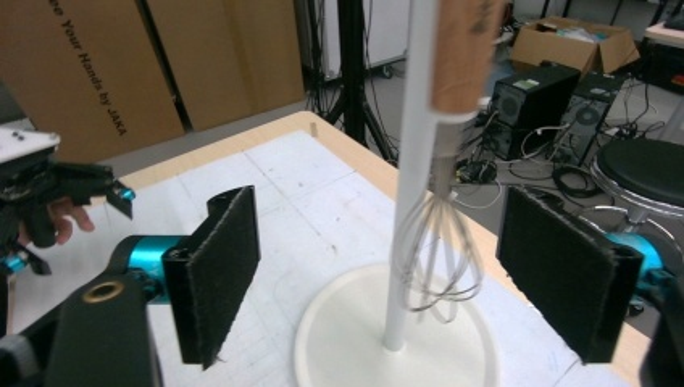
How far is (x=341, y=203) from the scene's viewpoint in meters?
0.56

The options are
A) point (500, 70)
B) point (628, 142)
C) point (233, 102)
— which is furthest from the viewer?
point (500, 70)

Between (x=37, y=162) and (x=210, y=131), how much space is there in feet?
5.98

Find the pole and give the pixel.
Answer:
[407, 200]

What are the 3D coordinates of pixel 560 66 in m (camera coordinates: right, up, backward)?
(1.021, 0.589, -1.623)

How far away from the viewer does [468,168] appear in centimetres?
164.7

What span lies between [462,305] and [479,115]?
1.81 meters

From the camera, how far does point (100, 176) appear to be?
0.41 meters

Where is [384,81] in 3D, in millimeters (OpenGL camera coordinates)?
(320, 827, -2597)

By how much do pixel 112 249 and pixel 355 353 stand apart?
390mm

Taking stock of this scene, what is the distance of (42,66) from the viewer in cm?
155.8

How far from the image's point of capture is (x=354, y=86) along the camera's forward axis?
154.6cm

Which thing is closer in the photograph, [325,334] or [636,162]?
[325,334]

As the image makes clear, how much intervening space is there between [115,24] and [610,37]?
270.3cm

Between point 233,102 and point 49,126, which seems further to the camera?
point 233,102

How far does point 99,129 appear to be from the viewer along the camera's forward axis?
1816mm

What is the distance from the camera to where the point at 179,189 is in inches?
23.96

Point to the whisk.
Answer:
[439, 249]

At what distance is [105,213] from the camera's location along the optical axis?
574 mm
